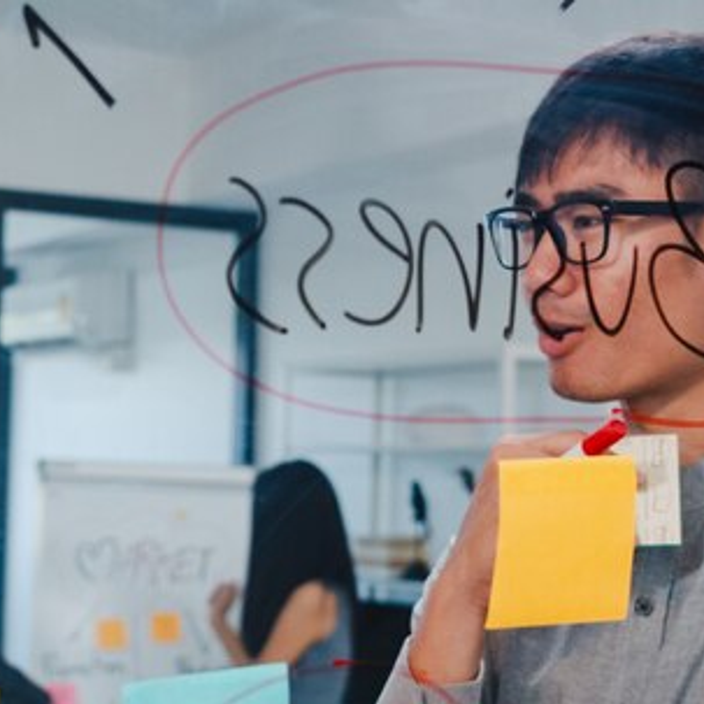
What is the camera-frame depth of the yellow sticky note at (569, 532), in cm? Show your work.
Edge pixels: (561, 457), (561, 626)
Actual size across the view ≈ 12.0 cm
Size in the image = 626 − 457 = 169 px
Focal length ≈ 1740 px
Distance from the camera = focal length × actual size ÷ size in the image = 1740 × 12.0 ÷ 169 = 123.6 cm
